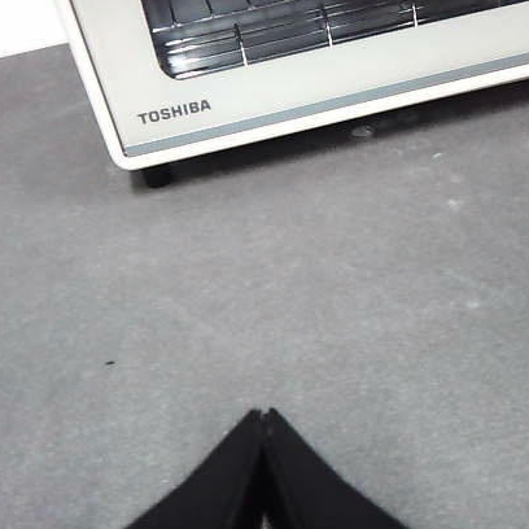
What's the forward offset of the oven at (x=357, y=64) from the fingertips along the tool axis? roughly 269 mm
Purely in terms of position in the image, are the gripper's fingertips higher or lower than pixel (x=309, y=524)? higher
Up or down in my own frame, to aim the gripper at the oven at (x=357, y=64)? up
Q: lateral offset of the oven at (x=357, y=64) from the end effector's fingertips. right: 54 mm
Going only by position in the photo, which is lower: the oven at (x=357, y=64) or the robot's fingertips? the robot's fingertips
